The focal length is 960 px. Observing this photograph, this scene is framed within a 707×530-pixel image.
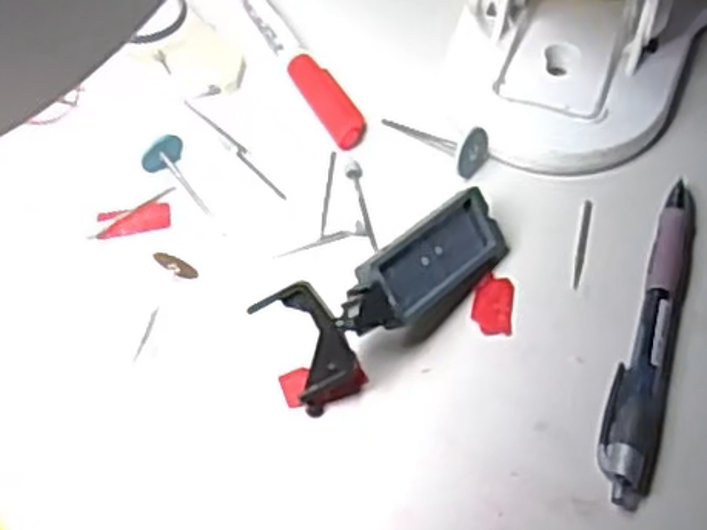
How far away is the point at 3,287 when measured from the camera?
0.359 meters

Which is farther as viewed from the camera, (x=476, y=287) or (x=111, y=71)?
(x=111, y=71)

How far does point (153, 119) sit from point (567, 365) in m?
0.202

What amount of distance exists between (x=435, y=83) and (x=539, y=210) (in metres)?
0.075

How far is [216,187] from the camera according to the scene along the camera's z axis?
0.393 m

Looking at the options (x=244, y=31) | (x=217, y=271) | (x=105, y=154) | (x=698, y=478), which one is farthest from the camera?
(x=244, y=31)

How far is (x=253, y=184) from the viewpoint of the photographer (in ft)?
1.289

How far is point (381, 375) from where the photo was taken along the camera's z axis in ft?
1.115

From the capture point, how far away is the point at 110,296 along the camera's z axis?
1.169 ft

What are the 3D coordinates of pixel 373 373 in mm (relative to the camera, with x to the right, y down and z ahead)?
(7, 39, 341)

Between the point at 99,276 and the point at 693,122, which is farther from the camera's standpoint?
the point at 693,122

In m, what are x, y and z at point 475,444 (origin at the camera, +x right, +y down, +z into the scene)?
(0.042, 0.062, 0.324)

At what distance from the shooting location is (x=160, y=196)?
0.391 metres

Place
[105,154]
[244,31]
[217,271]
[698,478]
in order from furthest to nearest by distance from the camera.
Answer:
[244,31]
[105,154]
[217,271]
[698,478]

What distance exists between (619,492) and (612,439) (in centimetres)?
1.9

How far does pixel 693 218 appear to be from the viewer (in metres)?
0.382

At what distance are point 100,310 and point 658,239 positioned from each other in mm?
211

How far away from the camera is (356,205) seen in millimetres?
386

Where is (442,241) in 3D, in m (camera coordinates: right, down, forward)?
(0.032, -0.008, 0.351)

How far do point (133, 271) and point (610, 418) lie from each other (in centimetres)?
18.2

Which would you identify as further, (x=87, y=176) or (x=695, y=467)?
(x=87, y=176)

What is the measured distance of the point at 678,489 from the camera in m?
0.311

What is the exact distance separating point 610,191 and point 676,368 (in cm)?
8.2
